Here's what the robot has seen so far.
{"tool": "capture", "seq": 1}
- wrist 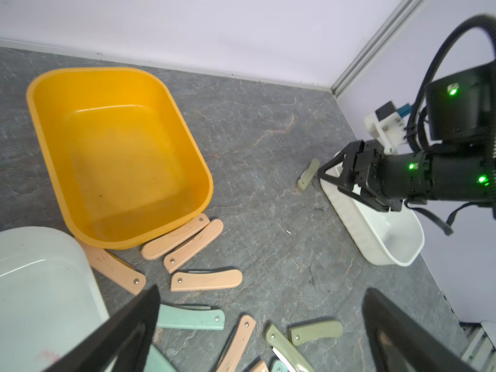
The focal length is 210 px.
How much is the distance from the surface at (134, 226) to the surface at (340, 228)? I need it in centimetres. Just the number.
38.7
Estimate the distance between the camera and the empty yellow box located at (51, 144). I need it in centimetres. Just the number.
25.5
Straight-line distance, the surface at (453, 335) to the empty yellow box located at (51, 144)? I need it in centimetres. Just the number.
79.0
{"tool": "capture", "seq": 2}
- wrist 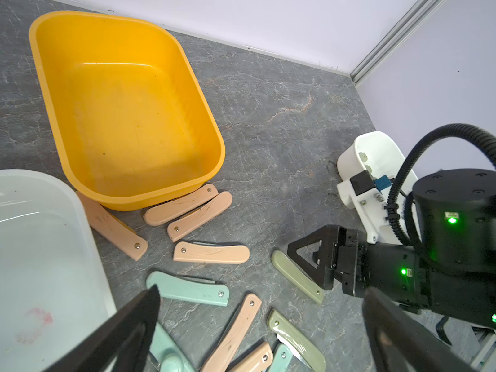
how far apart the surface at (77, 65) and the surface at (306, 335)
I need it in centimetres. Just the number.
47.7
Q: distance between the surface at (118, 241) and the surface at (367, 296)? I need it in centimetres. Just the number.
24.8
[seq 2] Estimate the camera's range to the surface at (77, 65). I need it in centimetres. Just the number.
29.7
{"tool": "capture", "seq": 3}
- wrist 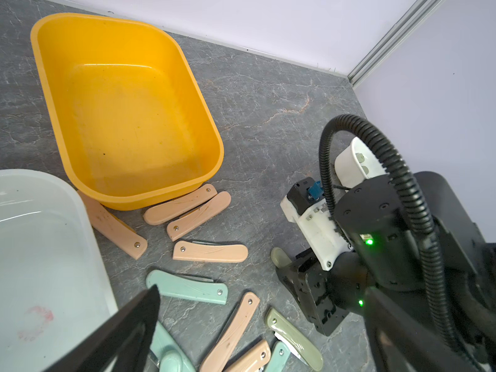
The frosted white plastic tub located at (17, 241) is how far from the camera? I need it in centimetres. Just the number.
21.6
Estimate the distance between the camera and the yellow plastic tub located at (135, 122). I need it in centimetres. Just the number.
31.0
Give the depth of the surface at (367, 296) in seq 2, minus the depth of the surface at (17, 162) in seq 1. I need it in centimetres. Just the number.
-18.6
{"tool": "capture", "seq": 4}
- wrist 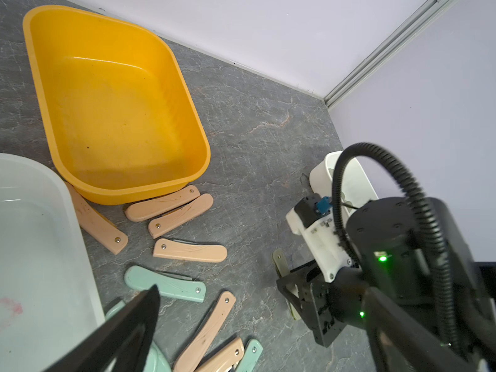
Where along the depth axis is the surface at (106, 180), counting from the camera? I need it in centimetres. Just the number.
27.2
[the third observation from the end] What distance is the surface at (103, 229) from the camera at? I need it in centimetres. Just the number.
23.7
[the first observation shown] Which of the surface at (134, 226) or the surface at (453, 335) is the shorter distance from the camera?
surface at (134, 226)
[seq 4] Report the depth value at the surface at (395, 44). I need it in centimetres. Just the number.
59.5
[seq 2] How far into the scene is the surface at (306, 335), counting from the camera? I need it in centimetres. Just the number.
29.2
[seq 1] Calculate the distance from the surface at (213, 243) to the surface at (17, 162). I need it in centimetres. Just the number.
27.3
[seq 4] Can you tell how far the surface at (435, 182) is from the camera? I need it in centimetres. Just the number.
54.0
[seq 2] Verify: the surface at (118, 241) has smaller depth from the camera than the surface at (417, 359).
No
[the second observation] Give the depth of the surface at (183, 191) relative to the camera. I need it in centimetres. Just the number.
25.9
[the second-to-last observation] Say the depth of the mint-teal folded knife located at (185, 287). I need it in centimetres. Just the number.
25.3
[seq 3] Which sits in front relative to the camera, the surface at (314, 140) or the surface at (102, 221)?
surface at (102, 221)
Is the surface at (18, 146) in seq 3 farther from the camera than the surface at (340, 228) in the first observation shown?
No
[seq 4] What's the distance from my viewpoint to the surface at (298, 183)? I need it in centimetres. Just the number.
47.9
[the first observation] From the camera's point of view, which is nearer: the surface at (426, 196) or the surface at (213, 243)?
surface at (426, 196)
